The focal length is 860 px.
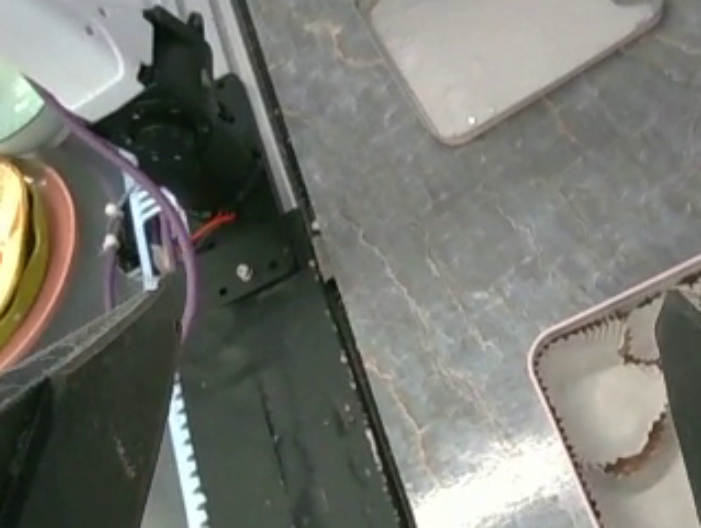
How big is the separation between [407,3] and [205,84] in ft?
0.641

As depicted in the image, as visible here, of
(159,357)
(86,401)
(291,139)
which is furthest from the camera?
(291,139)

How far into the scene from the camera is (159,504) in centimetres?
56.2

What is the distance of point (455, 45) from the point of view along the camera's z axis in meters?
0.617

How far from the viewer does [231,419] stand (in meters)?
0.565

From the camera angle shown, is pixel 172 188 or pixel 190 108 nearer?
pixel 190 108

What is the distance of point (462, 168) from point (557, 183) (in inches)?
2.66

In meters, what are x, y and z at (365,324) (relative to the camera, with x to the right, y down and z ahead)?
(0.011, 0.038, 0.555)

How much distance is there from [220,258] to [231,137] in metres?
0.085

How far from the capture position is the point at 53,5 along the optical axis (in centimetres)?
46.1

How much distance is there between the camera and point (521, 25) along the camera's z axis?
1.967 feet

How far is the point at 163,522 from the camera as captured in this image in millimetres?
556

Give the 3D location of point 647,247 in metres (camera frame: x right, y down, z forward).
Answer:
(0.175, -0.010, 0.495)

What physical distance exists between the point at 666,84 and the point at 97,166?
17.68 inches

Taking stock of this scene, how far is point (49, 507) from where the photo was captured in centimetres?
10.6

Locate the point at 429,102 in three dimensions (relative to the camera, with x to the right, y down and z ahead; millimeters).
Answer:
(57, -116, 606)

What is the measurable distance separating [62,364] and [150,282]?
1.773 ft

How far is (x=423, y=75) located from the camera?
618mm

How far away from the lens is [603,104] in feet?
1.791

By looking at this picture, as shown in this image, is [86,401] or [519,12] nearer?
[86,401]

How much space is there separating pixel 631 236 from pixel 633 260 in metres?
0.016

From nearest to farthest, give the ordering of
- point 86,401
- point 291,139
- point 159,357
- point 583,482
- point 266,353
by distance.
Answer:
point 86,401, point 159,357, point 583,482, point 266,353, point 291,139
